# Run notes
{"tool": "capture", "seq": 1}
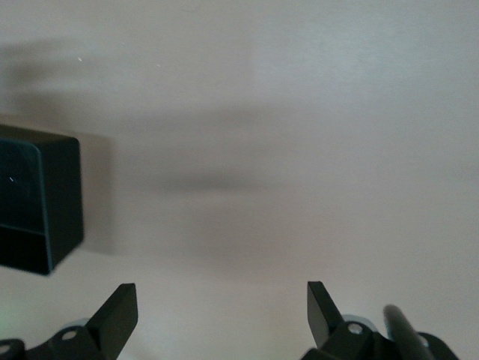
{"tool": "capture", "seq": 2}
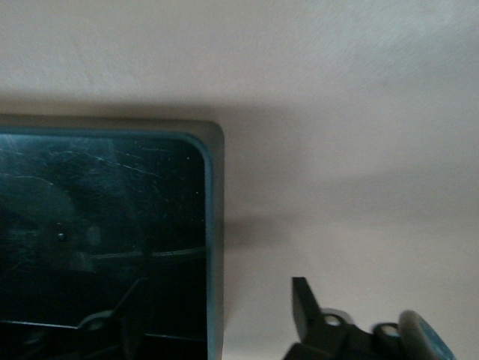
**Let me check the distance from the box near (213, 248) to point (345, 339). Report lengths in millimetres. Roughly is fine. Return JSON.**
{"answer_mm": 86}

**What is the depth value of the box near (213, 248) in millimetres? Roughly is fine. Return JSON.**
{"answer_mm": 166}

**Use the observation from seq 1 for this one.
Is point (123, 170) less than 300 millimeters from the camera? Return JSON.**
{"answer": false}

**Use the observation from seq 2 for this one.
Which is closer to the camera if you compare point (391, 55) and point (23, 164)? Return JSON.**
{"answer": "point (391, 55)"}

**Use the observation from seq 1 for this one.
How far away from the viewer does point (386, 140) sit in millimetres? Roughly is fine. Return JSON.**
{"answer_mm": 442}

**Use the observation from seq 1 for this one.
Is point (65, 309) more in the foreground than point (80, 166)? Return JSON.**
{"answer": false}

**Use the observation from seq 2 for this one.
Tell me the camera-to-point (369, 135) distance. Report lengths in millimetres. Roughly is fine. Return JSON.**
{"answer_mm": 214}

